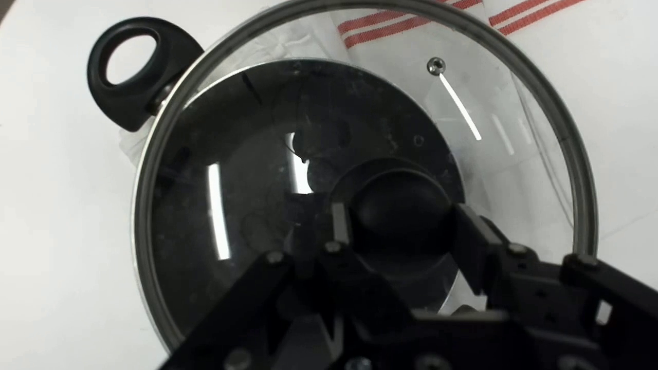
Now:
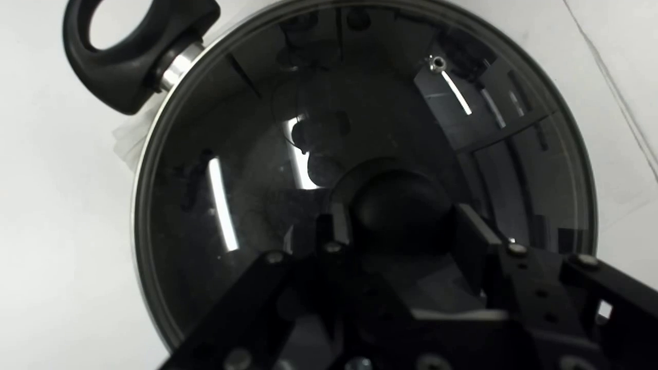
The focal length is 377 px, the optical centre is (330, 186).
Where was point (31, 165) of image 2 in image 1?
[51, 152]
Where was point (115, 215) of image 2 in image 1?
[118, 197]
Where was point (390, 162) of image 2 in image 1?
moved
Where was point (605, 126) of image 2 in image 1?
[524, 155]
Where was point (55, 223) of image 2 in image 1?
[69, 199]
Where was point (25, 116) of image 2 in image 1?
[48, 112]
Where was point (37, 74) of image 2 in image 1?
[60, 78]
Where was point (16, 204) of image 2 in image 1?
[38, 182]
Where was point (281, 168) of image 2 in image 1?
moved
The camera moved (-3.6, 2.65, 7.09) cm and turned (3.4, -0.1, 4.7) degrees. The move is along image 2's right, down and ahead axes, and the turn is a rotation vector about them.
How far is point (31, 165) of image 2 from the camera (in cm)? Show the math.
Match in image 1: (51, 152)
Lens distortion: small
Corrected for the turn = (51, 152) rotated by (-3.4, 0.1, -4.7) degrees = (52, 197)
Parallax in y = 197 - 165 = 32 px
Pixels from centre = 197 - 186 = 11 px
Depth = (focal length × move down - pixels from centre × move ahead) / parallax = (377 × 2.65 - 11 × 7.09) / 32 = (999.05 - 77.99) / 32 = 921.06 / 32 = 28.8 cm
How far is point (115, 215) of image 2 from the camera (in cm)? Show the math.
Match in image 1: (118, 197)
Lens distortion: small
Corrected for the turn = (118, 197) rotated by (-3.4, 0.1, -4.7) degrees = (120, 237)
Parallax in y = 237 - 215 = 22 px
Pixels from centre = 237 - 186 = 51 px
Depth = (focal length × move down - pixels from centre × move ahead) / parallax = (377 × 2.65 - 51 × 7.09) / 22 = (999.05 - 361.59) / 22 = 637.46 / 22 = 29.0 cm
